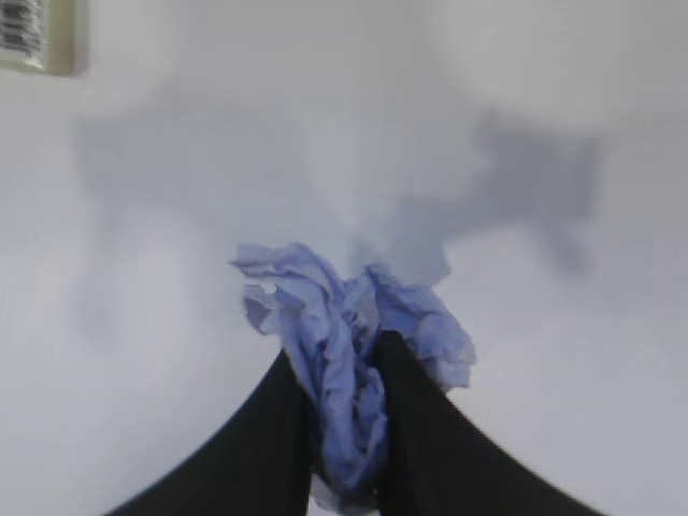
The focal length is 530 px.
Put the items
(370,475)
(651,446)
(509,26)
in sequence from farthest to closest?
(651,446), (509,26), (370,475)

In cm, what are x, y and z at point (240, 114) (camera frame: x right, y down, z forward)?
(-3.2, -3.7, 15.8)

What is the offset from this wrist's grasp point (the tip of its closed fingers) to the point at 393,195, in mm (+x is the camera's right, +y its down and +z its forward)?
(16, -38, 39)

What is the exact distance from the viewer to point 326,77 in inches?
6.05

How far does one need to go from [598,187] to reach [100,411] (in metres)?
0.178

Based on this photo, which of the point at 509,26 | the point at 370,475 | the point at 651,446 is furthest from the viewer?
the point at 651,446

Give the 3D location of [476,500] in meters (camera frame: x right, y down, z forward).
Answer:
(0.015, 0.030, 0.061)

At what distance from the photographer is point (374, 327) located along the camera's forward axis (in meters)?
0.105

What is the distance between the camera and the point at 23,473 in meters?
0.193

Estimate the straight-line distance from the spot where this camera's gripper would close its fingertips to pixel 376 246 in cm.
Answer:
5.0

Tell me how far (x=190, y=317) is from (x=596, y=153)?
135 millimetres

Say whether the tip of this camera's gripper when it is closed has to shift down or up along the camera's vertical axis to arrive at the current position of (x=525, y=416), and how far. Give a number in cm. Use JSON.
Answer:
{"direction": "down", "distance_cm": 3.2}

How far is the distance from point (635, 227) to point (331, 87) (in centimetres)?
9.8

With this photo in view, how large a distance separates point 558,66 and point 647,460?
128 mm

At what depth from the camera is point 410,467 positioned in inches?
2.74

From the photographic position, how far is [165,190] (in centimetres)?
16.6

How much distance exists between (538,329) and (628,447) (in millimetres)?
50

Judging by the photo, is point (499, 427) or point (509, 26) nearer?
point (509, 26)

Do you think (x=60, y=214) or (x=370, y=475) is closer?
(x=370, y=475)

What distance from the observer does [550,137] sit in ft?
0.500

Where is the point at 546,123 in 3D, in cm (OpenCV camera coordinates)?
(5.7, -3.3, 15.2)

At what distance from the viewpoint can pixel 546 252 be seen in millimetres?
160

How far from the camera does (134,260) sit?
0.172 metres

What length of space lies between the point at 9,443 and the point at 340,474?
165mm

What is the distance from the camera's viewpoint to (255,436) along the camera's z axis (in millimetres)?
77

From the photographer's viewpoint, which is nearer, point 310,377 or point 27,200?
point 310,377

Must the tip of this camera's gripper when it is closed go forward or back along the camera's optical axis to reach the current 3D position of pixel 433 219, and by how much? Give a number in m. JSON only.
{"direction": "forward", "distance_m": 0.039}
